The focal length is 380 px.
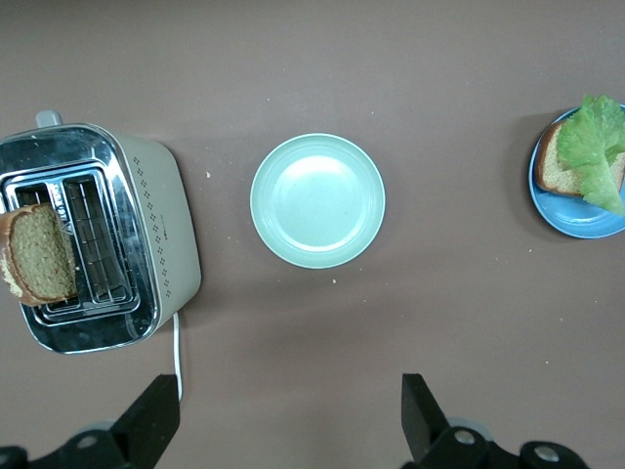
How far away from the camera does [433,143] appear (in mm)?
571

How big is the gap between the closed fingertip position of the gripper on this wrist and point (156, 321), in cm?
31.6

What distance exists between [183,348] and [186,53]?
1.500ft

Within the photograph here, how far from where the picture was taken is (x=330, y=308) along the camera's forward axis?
23.91 inches

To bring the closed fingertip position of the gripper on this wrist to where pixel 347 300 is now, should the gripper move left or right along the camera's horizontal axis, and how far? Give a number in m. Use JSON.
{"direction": "right", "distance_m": 0.061}

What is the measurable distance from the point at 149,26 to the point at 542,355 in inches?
31.36

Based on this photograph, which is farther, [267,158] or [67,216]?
[267,158]

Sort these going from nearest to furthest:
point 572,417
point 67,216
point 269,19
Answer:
point 67,216 → point 269,19 → point 572,417

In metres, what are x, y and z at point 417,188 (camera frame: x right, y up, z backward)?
(0.156, 0.077, -0.580)

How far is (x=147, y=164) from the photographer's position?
0.455 meters

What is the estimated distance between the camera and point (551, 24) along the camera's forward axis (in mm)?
547

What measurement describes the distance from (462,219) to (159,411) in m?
0.544

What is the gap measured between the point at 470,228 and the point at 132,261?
18.80 inches

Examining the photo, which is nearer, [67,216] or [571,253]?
[67,216]

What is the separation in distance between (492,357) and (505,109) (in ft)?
1.287

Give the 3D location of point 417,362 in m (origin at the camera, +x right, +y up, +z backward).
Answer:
(0.168, -0.204, -0.620)

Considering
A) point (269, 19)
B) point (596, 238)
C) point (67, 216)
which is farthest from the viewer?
point (596, 238)

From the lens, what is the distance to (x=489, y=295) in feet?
1.982

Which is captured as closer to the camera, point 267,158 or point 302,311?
point 267,158

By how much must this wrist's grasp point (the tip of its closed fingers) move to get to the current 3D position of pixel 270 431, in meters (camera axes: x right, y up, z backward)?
(-0.067, -0.265, -0.474)

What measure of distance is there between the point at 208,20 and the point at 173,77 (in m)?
0.097

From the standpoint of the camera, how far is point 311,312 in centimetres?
60.8

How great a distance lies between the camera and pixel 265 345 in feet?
2.022

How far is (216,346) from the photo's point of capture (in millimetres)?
617

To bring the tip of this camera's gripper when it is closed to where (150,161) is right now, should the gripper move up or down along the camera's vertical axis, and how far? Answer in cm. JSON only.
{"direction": "up", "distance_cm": 15.8}

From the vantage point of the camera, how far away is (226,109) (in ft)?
1.849

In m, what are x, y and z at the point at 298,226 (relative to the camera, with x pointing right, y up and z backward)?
(-0.026, 0.019, -0.581)
